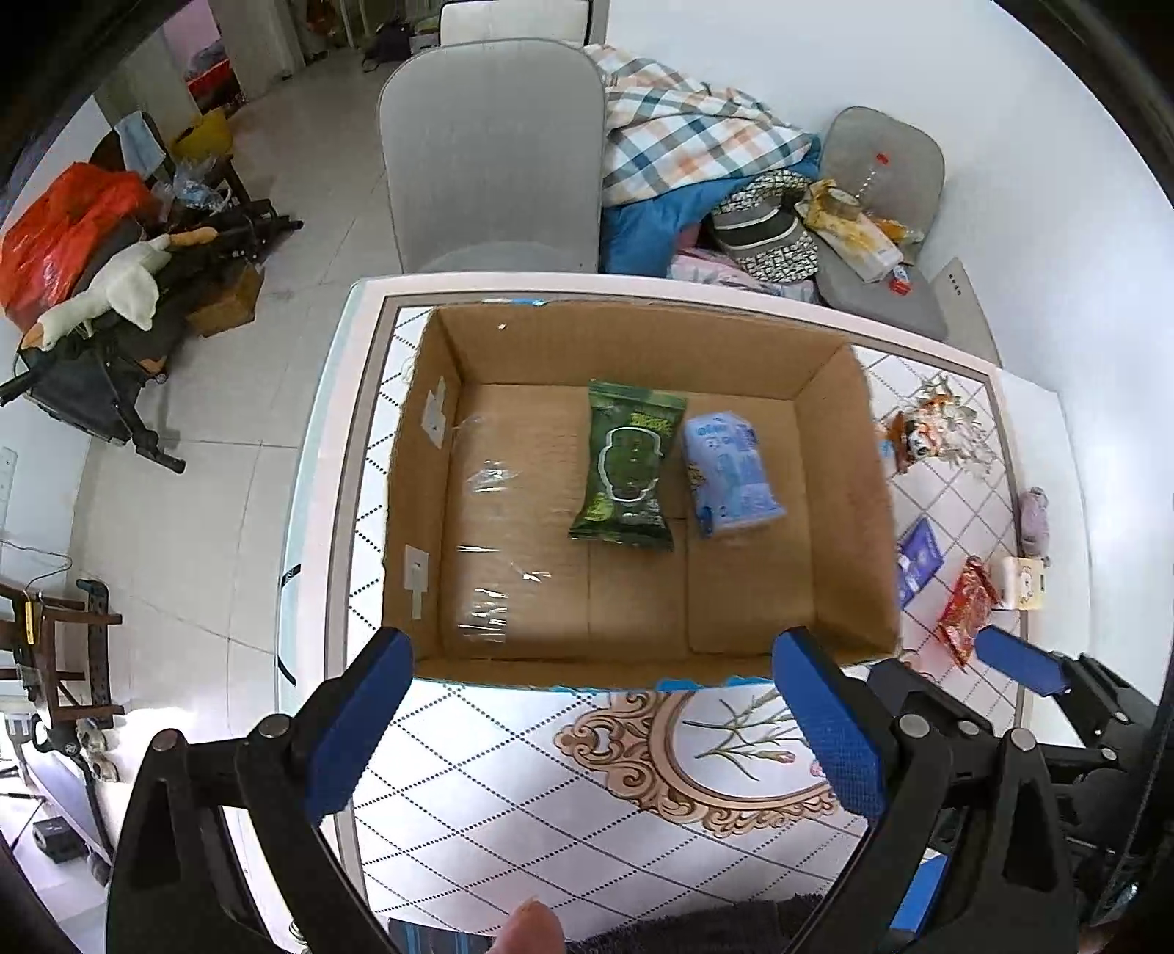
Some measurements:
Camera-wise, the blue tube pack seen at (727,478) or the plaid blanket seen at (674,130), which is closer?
blue tube pack
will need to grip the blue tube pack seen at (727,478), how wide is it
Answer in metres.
0.062
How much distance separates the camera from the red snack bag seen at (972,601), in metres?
0.345
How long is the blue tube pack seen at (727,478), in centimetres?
9.3
